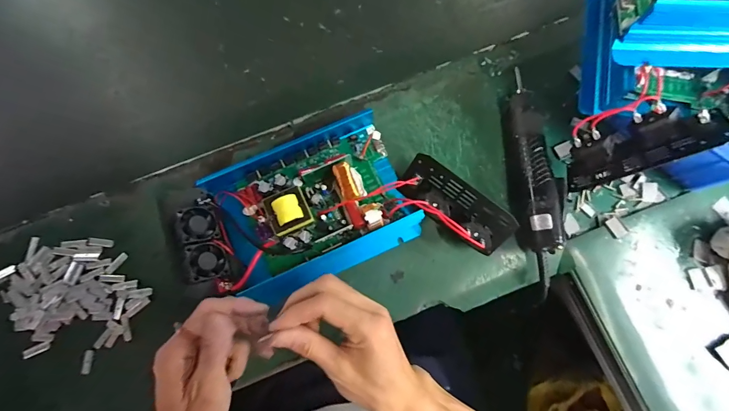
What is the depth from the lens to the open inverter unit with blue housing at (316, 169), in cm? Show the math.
Edge pixels: (237, 293), (426, 216)
True span parallel to the image plane: about 23.8 cm
Apparent span = sqrt((426 - 237)^2 + (293 - 216)^2) = 204 px
Focal length: about 340 px
Depth = focal length * true span / apparent span = 340 * 23.8 / 204 = 39.7 cm
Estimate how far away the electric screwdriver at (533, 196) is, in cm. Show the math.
Edge pixels: (527, 92), (545, 299)
True span parallel to the image plane: about 25.7 cm
Apparent span = sqrt((545 - 527)^2 + (299 - 92)^2) = 208 px
Depth = focal length * true span / apparent span = 340 * 25.7 / 208 = 42.0 cm
